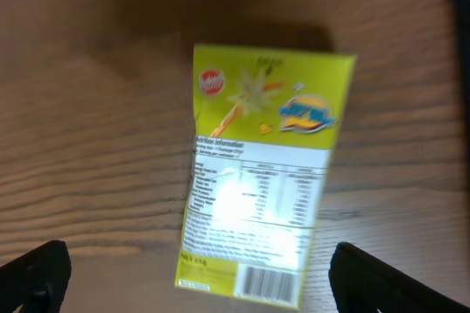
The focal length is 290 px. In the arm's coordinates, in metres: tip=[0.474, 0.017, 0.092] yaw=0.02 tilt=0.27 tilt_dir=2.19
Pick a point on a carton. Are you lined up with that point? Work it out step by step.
Carton: at (260, 173)
Going straight down, the gripper lands at: (213, 189)
Gap right in the image ≈ 0.025 m
Gap up in the image ≈ 0.010 m
Image right, in the arm's axes = (cos(yaw), sin(yaw)) = (cos(0.02), sin(0.02)) = (1.000, 0.020)
Image up, in the arm's axes = (-sin(yaw), cos(yaw)) = (-0.020, 1.000)
Move = gap right * image right + gap up * image up = 0.025 * (1.000, 0.020) + 0.010 * (-0.020, 1.000) = (0.025, 0.011) m
New position = tip + move = (0.474, 0.017) + (0.025, 0.011) = (0.499, 0.028) m
Length of the move = sqrt(0.025^2 + 0.011^2) = 0.027 m
Lined up (within 0.02 m)? 0.027 >= 0.02, so no
